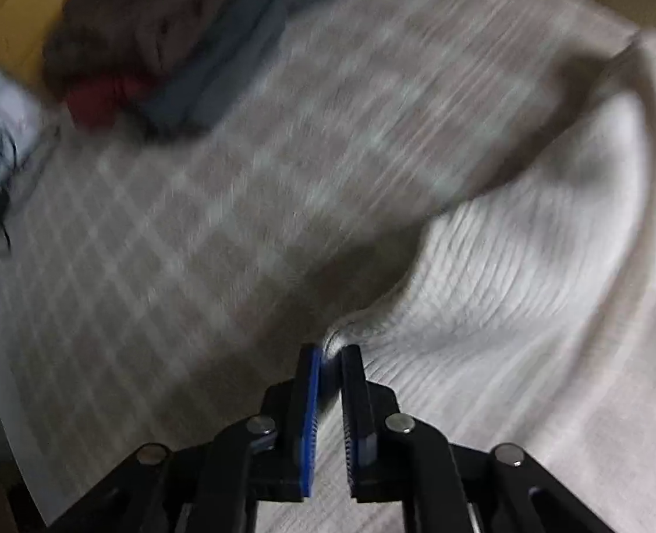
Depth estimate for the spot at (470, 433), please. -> 4.4 inches
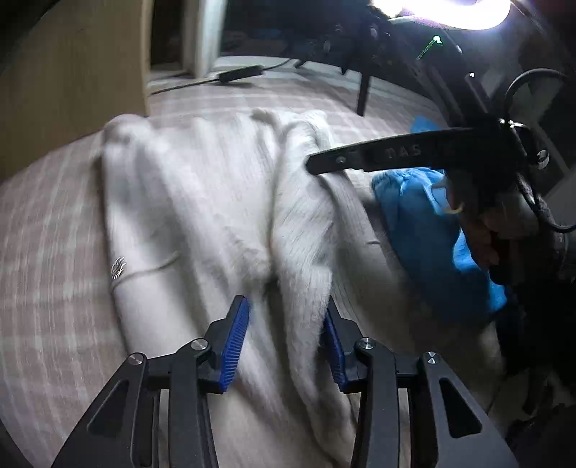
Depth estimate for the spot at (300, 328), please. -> 4.1 inches
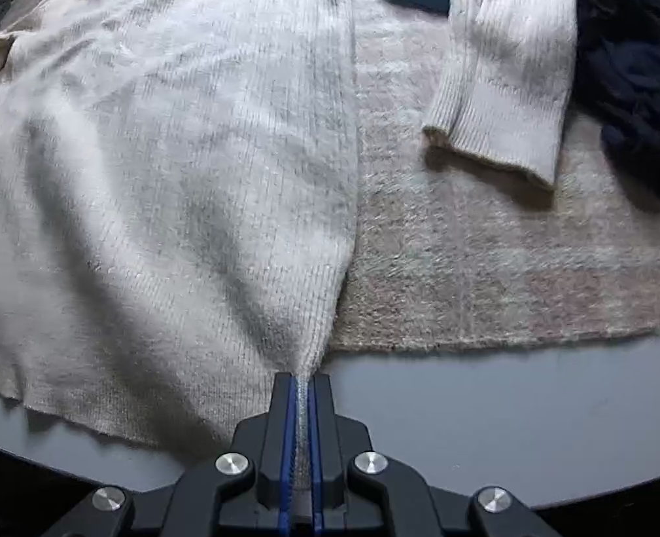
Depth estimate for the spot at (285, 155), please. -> 6.9 inches
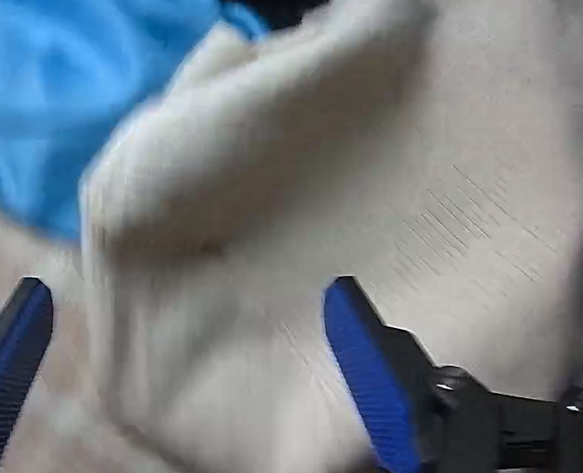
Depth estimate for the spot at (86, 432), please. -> 8.3 inches
